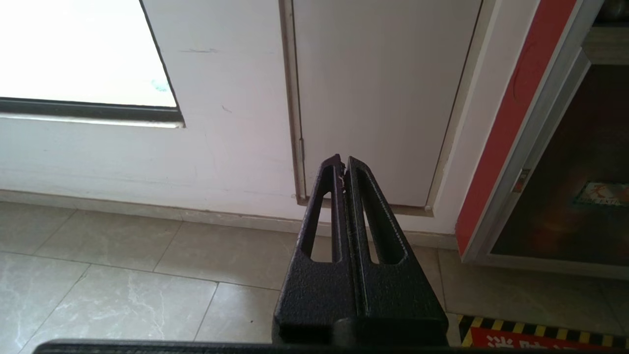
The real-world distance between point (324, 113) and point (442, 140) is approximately 41 centimetres.
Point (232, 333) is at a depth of 112 centimetres.
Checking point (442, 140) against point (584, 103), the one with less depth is point (584, 103).
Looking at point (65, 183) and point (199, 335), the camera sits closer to point (199, 335).
